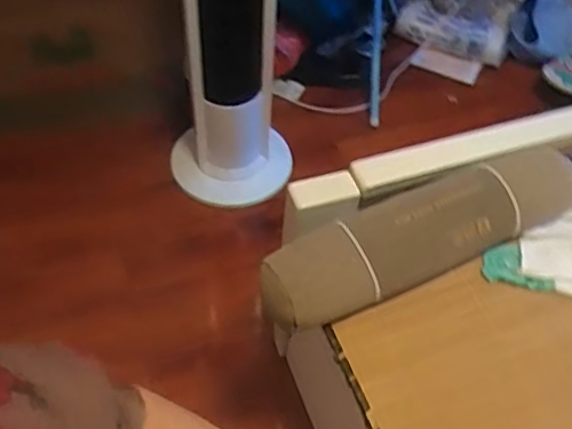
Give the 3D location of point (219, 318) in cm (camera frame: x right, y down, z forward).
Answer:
(-14.6, 22.7, 136.9)

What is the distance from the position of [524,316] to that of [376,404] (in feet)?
0.811

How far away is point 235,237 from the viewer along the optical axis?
1475 mm

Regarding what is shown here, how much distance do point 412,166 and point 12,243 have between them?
89.1cm

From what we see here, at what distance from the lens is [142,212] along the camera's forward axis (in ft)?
4.732

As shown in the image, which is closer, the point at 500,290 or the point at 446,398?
the point at 446,398

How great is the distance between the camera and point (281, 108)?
5.628 ft

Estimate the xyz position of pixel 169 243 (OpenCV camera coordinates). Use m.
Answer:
(-0.261, 0.065, 1.422)

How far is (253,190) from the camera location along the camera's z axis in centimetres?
156.8

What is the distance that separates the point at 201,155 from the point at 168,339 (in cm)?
44.6

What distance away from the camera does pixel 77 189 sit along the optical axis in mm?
1616

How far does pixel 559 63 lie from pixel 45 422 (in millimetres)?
1704

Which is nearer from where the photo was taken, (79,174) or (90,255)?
(90,255)

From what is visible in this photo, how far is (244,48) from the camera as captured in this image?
1244mm

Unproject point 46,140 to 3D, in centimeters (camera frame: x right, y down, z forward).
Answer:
(-61.6, -19.0, 163.5)

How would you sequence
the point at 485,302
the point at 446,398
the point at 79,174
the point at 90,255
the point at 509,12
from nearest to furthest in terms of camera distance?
the point at 446,398, the point at 485,302, the point at 90,255, the point at 79,174, the point at 509,12

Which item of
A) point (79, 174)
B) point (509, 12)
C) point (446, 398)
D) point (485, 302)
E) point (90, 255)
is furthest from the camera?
point (509, 12)

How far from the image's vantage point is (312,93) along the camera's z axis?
1741 millimetres

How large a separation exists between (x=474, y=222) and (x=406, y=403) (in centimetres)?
26.9

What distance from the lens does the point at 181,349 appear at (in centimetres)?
132.9

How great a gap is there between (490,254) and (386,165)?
195 millimetres

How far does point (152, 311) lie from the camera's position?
1355 millimetres
